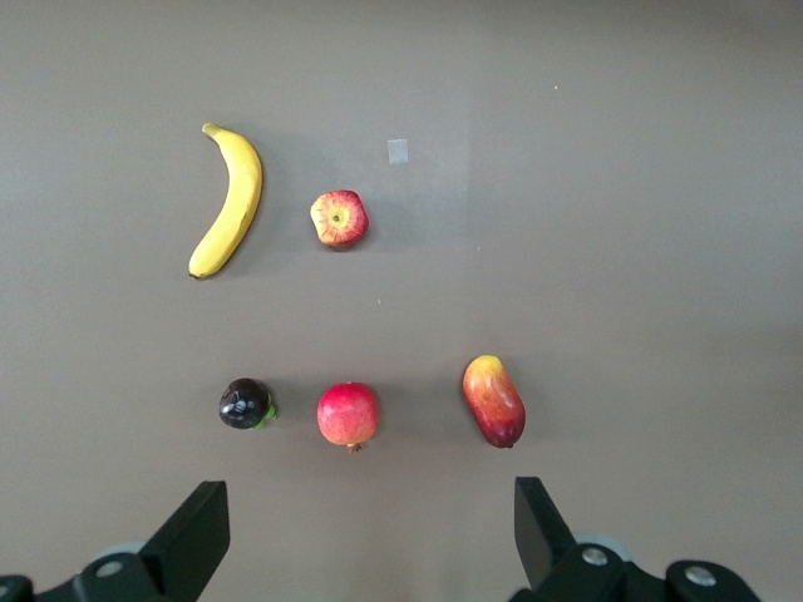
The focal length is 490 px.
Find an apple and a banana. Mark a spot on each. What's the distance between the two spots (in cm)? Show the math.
Apple: pixel (339, 213), depth ≈ 56.6 cm
Banana: pixel (218, 243), depth ≈ 59.6 cm
Gap across the image ≈ 15.5 cm
Depth gap = 59.6 − 56.6 = 3.0 cm
Total distance = √(gap across the image² + depth gap²) = √(15.5² + 3.0²) = 15.8 cm
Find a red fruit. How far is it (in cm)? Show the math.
Pixel: (492, 395)
Edge pixels: (473, 360), (514, 441)
Span in the image = √((514 − 473)² + (441 − 360)²) = 91 px
Physical span ≈ 11.1 cm
Depth = focal length × physical span ÷ span in the image = 490 × 11.1 ÷ 91 = 59.8 cm
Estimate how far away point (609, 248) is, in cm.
63.3
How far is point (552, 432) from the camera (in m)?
0.66
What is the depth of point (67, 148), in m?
0.60
